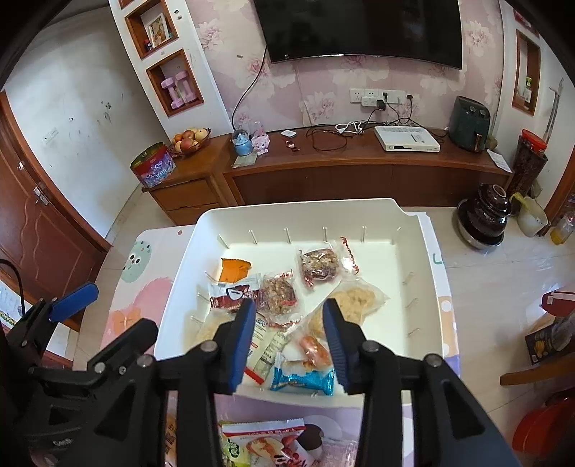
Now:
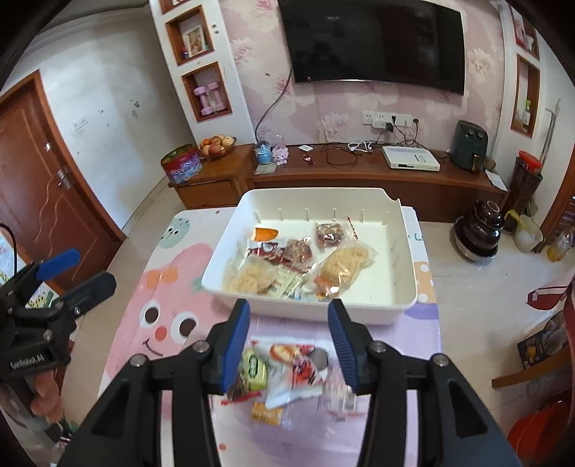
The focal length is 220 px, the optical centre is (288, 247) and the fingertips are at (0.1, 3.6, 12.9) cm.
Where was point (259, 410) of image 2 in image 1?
out of view
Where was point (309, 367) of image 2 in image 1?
[297, 461]
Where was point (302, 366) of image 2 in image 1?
[288, 462]
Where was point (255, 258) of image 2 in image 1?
[220, 312]
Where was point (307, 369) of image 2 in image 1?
[294, 463]
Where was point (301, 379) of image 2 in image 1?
out of view
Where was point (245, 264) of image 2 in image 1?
[209, 318]
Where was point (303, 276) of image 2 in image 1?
[285, 335]
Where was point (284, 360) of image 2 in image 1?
[265, 458]
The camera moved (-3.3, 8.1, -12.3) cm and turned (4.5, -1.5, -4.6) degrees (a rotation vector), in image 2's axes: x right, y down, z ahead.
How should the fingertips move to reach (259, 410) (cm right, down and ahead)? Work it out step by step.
In image 1: out of view, so can't triangulate
Depth by eye ~ 24.5 cm
Right of the camera ~ -4.1 cm
Down from the camera ~ 22.8 cm
From the fingertips = (right, down, depth) - fingertips = (-4.1, 22.8, 24.5) - (0.1, 3.6, 12.9) = (-4.2, 19.2, 11.6) cm
Between the fingers? no
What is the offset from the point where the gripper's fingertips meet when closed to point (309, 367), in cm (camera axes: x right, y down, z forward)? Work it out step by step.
In image 1: (297, 461)
Lens distortion: too large to triangulate
Depth by eye ~ 25.3 cm
Right of the camera ~ 2.7 cm
Down from the camera ~ 15.5 cm
From the fingertips = (right, down, depth) - fingertips = (2.7, 15.5, 25.3) - (0.1, 3.6, 12.9) = (2.6, 11.9, 12.4) cm
Between the fingers? no
